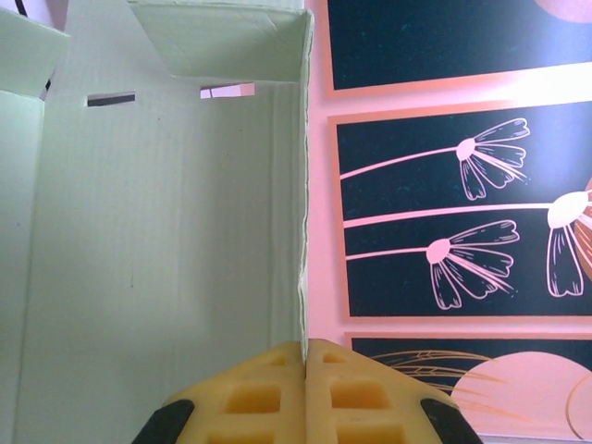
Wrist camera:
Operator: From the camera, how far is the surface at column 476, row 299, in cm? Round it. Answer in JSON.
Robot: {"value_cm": 56}
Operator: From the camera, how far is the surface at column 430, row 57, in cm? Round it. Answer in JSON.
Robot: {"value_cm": 44}
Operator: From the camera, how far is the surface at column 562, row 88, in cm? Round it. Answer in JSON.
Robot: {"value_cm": 43}
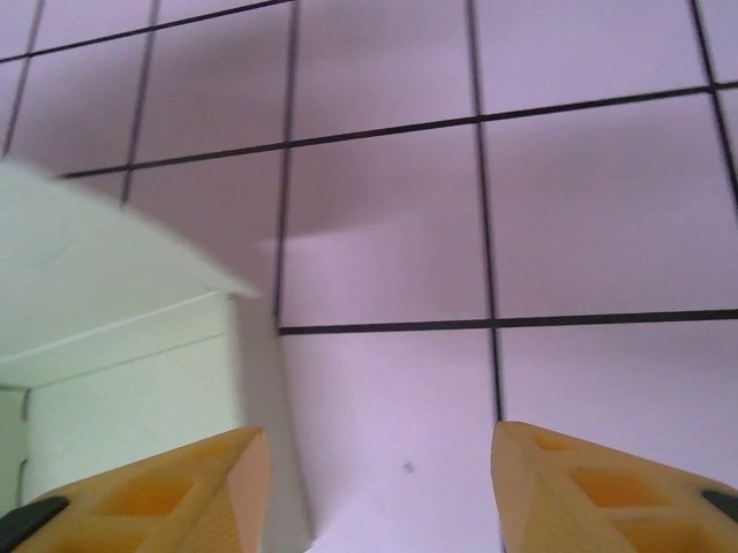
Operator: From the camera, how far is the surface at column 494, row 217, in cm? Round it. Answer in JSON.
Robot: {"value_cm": 21}
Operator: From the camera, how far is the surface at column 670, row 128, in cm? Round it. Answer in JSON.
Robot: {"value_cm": 20}
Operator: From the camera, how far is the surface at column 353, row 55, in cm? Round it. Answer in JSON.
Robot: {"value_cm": 25}
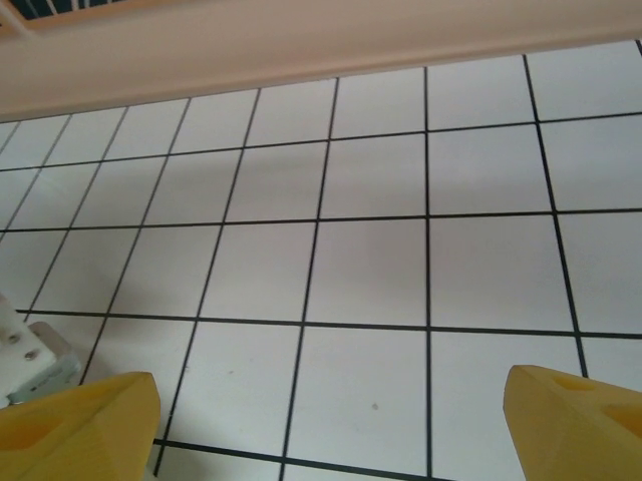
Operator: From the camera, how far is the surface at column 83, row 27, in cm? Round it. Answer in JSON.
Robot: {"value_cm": 49}
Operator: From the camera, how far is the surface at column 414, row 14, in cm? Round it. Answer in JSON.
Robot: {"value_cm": 42}
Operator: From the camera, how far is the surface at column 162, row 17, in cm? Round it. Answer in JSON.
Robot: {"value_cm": 46}
